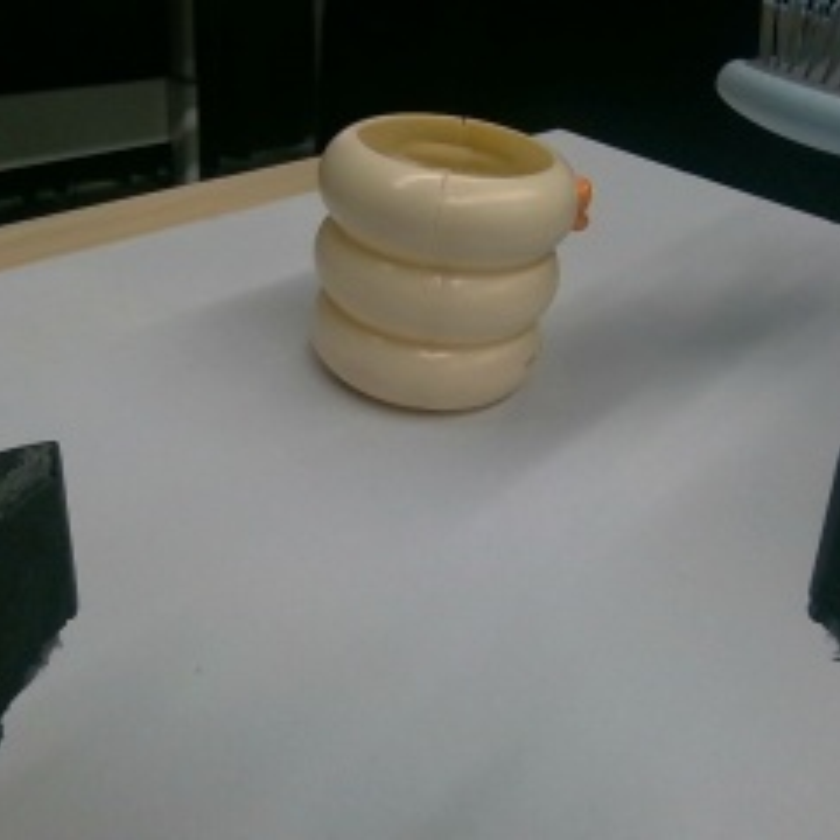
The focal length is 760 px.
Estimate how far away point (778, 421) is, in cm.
35.4
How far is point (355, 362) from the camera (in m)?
0.31
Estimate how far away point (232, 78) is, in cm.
225.6
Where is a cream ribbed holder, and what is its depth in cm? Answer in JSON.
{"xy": [453, 201], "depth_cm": 26.6}
